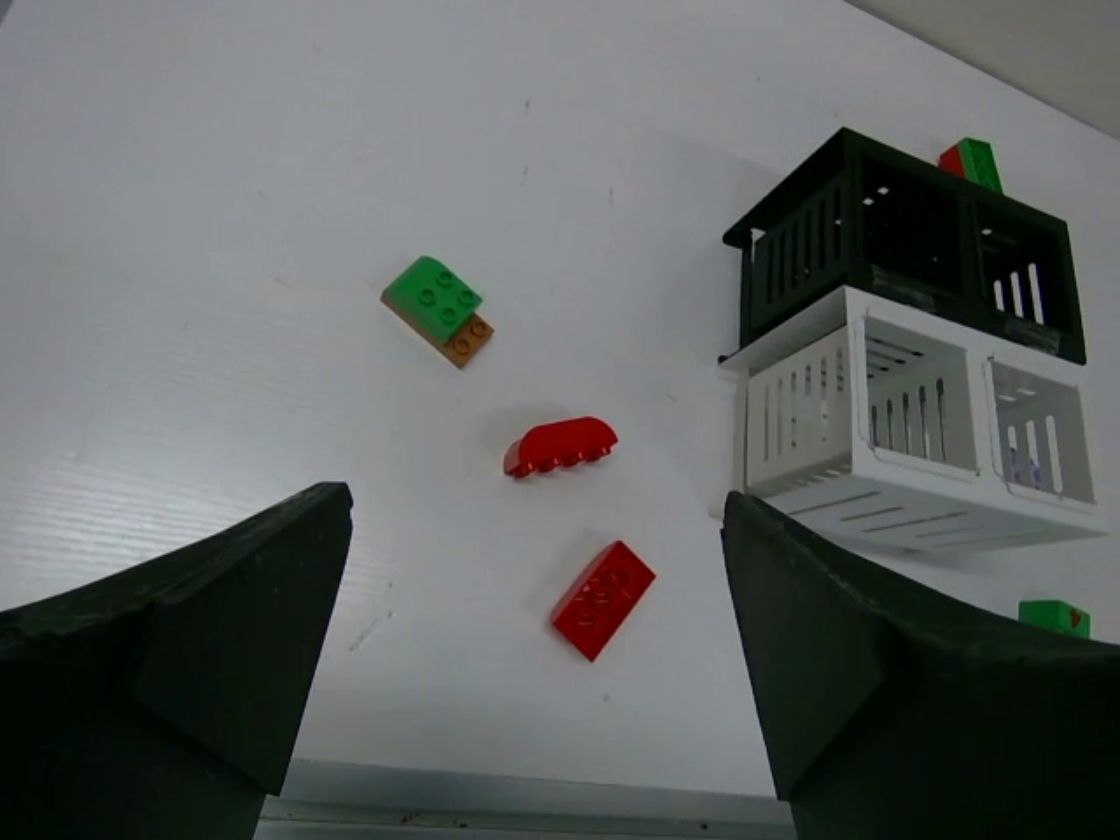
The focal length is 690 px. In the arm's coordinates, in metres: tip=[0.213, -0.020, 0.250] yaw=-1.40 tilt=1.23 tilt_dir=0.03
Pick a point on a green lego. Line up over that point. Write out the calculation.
Green lego: at (429, 296)
Where the gripper would land: (384, 589)
Error right in the picture ≈ 0.008 m
Error up in the picture ≈ 0.160 m
Picture right, in the arm's axes = (cos(yaw), sin(yaw)) = (cos(-1.40), sin(-1.40)) = (0.170, -0.985)
Picture up, in the arm's axes = (-sin(yaw), cos(yaw)) = (0.985, 0.170)
Move = error right × picture right + error up × picture up = 0.008 × (0.170, -0.985) + 0.160 × (0.985, 0.170) = (0.159, 0.019) m
Target = tip + move = (0.213, -0.020) + (0.159, 0.019) = (0.372, -0.001) m
Distance to move = √(0.159² + 0.019²) = 0.160 m
Lined up already (within 0.02 m)? 0.160 ≥ 0.02, so no
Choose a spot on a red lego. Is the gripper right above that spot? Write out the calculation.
Red lego: at (601, 599)
Where the gripper would land: (384, 589)
Error right in the picture ≈ 0.117 m
Error up in the picture ≈ -0.003 m
Picture right, in the arm's axes = (cos(yaw), sin(yaw)) = (cos(-1.40), sin(-1.40)) = (0.170, -0.985)
Picture up, in the arm's axes = (-sin(yaw), cos(yaw)) = (0.985, 0.170)
Move = error right × picture right + error up × picture up = 0.117 × (0.170, -0.985) + (-0.003) × (0.985, 0.170) = (0.017, -0.116) m
Target = tip + move = (0.213, -0.020) + (0.017, -0.116) = (0.230, -0.136) m
Distance to move = √(0.017² + (-0.116)²) = 0.117 m
Lined up (within 0.02 m)? 0.117 ≥ 0.02, so no
